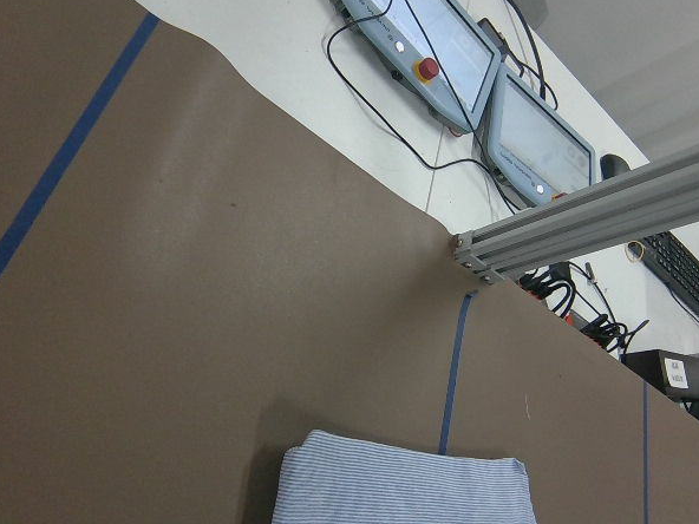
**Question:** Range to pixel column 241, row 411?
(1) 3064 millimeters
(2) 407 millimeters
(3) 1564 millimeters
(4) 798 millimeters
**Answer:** (2)

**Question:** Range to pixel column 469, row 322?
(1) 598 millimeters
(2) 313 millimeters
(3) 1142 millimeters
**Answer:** (1)

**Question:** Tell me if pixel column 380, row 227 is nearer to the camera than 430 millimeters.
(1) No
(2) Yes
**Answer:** (1)

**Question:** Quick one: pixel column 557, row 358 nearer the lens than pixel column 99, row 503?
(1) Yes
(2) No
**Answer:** (2)

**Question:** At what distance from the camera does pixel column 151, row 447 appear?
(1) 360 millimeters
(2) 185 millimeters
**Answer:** (1)

